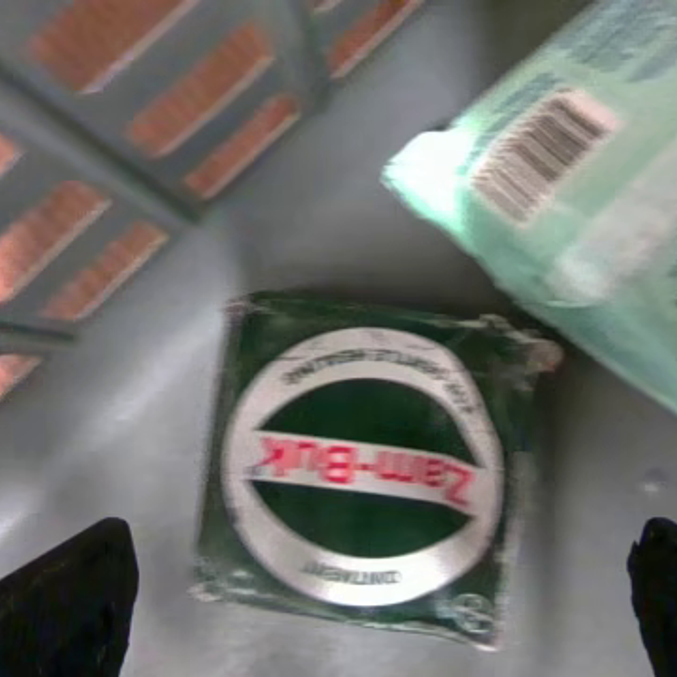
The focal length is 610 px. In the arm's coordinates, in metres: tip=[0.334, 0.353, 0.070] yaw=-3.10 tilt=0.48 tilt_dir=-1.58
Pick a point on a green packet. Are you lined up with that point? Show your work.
Green packet: at (367, 486)
Spot straight below the gripper: (370, 512)
Gap right in the image ≈ 0.000 m
Gap up in the image ≈ 0.005 m
Image right, in the arm's axes = (cos(yaw), sin(yaw)) = (cos(-3.10), sin(-3.10)) = (-0.999, -0.042)
Image up, in the arm's axes = (-sin(yaw), cos(yaw)) = (0.042, -0.999)
Move = gap right × image right + gap up × image up = 0.000 × (-0.999, -0.042) + 0.005 × (0.042, -0.999) = (0.000, -0.005) m
Target = tip + move = (0.334, 0.353) + (0.000, -0.005) = (0.334, 0.348) m
Length of the move = √(0.000² + (-0.005)²) = 0.005 m
Lined up (within 0.02 m)? 0.005 < 0.02, so yes
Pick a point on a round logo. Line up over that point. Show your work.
Round logo: at (333, 469)
Spot straight below the gripper: (370, 512)
Gap right in the image ≈ -0.007 m
Gap up in the image ≈ 0.008 m
Image right, in the arm's axes = (cos(yaw), sin(yaw)) = (cos(-3.10), sin(-3.10)) = (-0.999, -0.042)
Image up, in the arm's axes = (-sin(yaw), cos(yaw)) = (0.042, -0.999)
Move = gap right × image right + gap up × image up = -0.007 × (-0.999, -0.042) + 0.008 × (0.042, -0.999) = (0.007, -0.008) m
Target = tip + move = (0.334, 0.353) + (0.007, -0.008) = (0.341, 0.345) m
Length of the move = √(0.007² + (-0.008)²) = 0.011 m
Lined up before the move (within 0.02 m)? 0.011 < 0.02, so yes
